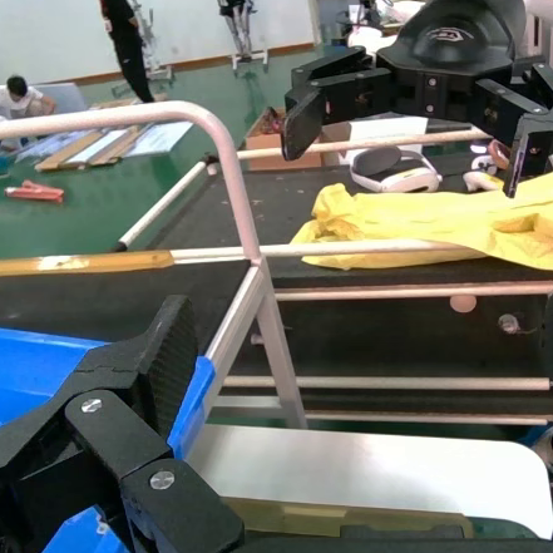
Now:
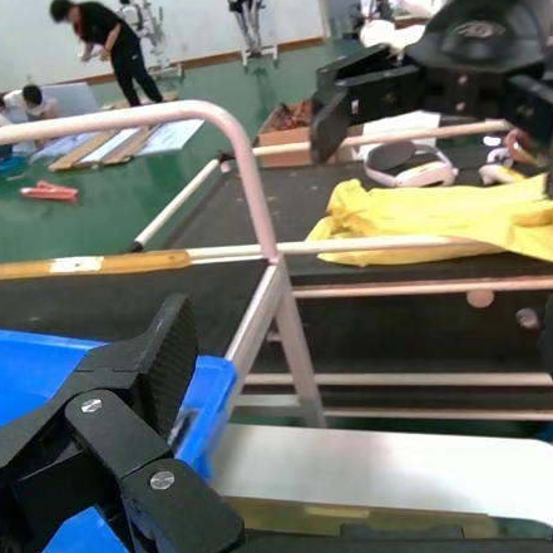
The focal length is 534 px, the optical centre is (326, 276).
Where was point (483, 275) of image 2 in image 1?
[464, 280]
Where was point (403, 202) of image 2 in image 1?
[387, 207]
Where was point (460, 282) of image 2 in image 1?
[443, 287]
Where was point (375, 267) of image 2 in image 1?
[358, 271]
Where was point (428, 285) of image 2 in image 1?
[411, 289]
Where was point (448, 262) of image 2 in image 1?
[430, 267]
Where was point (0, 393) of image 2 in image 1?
out of view
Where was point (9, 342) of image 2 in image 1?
out of view
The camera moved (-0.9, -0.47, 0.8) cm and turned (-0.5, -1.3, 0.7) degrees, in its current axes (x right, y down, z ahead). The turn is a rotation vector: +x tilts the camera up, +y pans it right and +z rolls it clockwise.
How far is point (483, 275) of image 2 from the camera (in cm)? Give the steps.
In image 1: (464, 280)
Lens distortion: small
With the camera's turn undone = (464, 280) rotated by (0.5, 1.3, -0.7) degrees = (477, 274)
Disparity in x = 477 - 483 = -6 px, too small to triangulate
Depth by eye ≈ 112.2 cm
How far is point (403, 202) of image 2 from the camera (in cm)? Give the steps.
In image 1: (387, 207)
Lens distortion: small
With the camera's turn undone = (387, 207) rotated by (0.5, 1.3, -0.7) degrees = (399, 201)
Disparity in x = 399 - 403 = -4 px, too small to triangulate
Depth by eye ≈ 136.8 cm
